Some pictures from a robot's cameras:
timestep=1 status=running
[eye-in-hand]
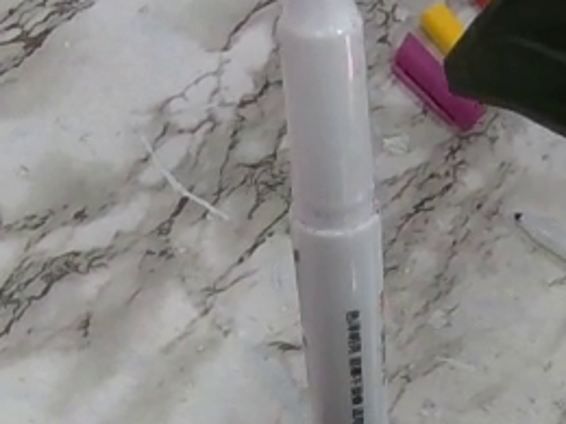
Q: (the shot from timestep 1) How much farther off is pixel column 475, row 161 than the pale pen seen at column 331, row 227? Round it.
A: 0.24m
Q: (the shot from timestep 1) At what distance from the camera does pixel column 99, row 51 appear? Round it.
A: 0.31m
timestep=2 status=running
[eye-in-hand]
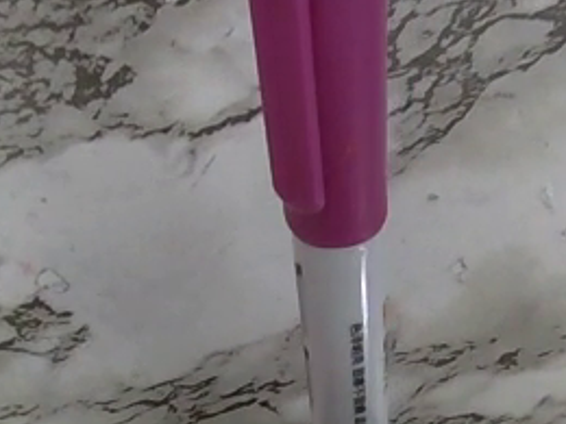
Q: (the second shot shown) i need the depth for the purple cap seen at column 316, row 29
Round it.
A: 0.07m
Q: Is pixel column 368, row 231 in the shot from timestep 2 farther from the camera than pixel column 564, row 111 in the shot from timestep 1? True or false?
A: false
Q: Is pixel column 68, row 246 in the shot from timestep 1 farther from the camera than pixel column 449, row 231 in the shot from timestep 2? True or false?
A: true
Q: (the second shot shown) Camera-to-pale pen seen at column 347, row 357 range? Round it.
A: 0.10m
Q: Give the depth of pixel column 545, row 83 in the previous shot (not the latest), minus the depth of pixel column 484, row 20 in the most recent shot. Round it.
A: 0.09m
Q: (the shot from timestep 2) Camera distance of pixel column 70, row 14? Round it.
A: 0.14m
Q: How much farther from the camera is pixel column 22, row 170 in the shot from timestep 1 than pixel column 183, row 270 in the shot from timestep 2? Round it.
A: 0.14m
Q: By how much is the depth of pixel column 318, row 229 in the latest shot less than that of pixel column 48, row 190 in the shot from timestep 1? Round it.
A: 0.20m
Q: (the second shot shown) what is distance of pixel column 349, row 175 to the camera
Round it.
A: 0.08m
